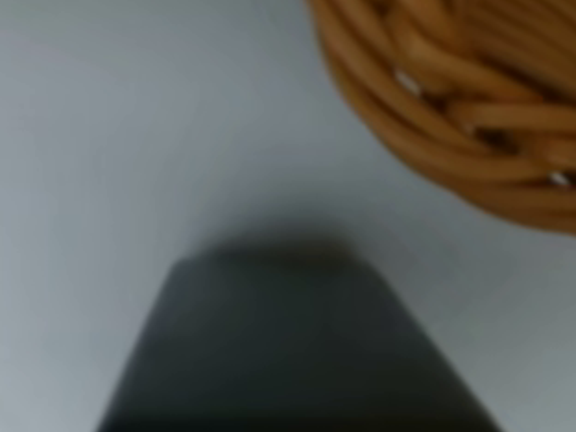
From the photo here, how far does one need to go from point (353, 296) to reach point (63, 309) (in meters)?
0.060

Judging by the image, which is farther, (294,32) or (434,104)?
(294,32)

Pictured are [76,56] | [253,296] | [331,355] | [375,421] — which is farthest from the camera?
[76,56]

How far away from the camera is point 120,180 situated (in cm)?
18.6

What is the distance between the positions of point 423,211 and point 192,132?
0.135ft

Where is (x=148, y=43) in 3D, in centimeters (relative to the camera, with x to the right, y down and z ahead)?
(-2.3, -2.8, 18.4)

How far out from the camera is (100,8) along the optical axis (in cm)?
18.3

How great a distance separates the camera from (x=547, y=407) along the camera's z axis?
19.4 centimetres

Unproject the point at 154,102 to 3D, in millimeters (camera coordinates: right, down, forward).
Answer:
(-22, -19, 185)

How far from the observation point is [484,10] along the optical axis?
12.9 cm

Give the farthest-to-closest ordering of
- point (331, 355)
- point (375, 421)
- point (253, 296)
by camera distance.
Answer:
point (253, 296) → point (331, 355) → point (375, 421)

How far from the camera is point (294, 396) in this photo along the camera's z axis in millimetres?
97

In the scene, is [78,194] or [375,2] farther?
[78,194]

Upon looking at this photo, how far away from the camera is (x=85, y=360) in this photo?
188 mm

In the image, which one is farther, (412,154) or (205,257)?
(205,257)

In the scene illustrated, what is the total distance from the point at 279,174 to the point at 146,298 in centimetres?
3.1

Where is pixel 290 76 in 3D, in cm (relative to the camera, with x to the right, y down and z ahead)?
(0.0, -2.3, 18.6)

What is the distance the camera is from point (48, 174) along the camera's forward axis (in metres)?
0.185

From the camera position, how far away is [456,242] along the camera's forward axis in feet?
0.624

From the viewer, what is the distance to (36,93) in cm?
18.4

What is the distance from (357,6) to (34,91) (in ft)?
0.271
